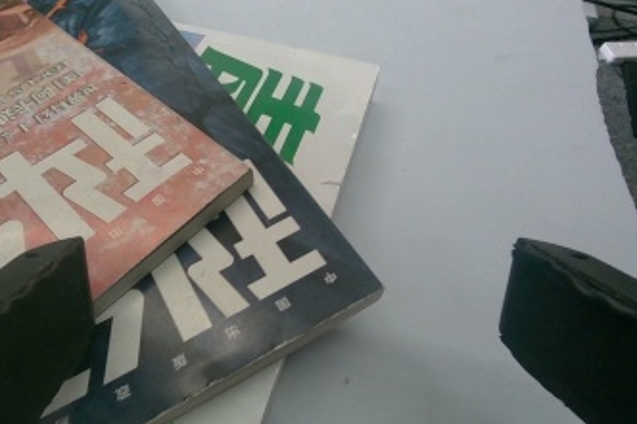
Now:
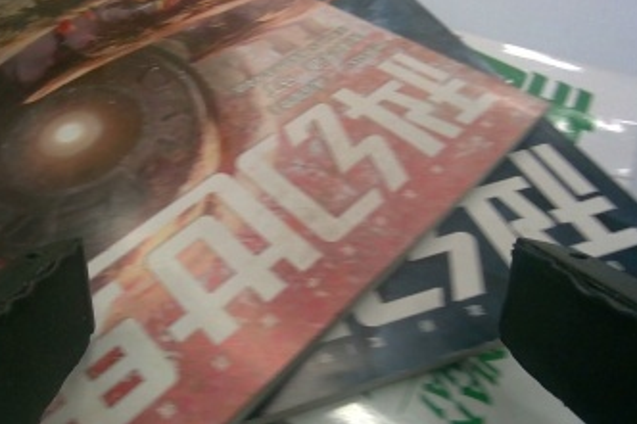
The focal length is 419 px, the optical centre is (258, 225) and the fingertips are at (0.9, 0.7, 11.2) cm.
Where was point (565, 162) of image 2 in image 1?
[263, 183]
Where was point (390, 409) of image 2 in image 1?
out of view
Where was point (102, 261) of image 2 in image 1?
out of view
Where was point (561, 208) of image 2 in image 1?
[244, 239]
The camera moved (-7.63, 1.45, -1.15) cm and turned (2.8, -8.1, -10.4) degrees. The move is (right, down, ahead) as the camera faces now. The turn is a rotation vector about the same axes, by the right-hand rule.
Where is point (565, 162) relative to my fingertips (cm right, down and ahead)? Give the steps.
Match in image 1: (263, 183)
Lens distortion: small
Corrected for the turn = (263, 183) rotated by (-2.8, 8.1, 10.4) degrees = (328, 210)
Disparity in x = 328 - 565 = -237 px
Pixels from centre = 328 - 258 = 70 px
Depth = (focal length × move right - pixels from centre × move ahead) / disparity = (419 × (-7.63) - 70 × (-1.15)) / (-237) = (-3196.97 - (-80.5)) / (-237) = -3116.47 / (-237) = 13.1 cm
Right of the camera = (x - centre x) × depth / focal length = (565 - 258) × 13.1 / 419 = 9.6 cm
Down from the camera = (y - centre y) × depth / focal length = (162 - 225) × 13.1 / 419 = -2.0 cm
From the fingertips = (right, down, depth) - fingertips = (9.6, -2.0, 13.1) - (0.9, 0.7, 11.2) = (8.7, -2.7, 1.9) cm
Between the fingers? no
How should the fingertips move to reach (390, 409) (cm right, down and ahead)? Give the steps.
Match in image 1: out of view, so can't triangulate
Depth by eye ≈ 9.7 cm
Right of the camera = (x - centre x) × depth / focal length = (390 - 258) × 9.7 / 419 = 3.1 cm
Down from the camera = (y - centre y) × depth / focal length = (409 - 225) × 9.7 / 419 = 4.3 cm
From the fingertips = (right, down, depth) - fingertips = (3.1, 4.3, 9.7) - (0.9, 0.7, 11.2) = (2.2, 3.6, -1.5) cm
Between the fingers? no
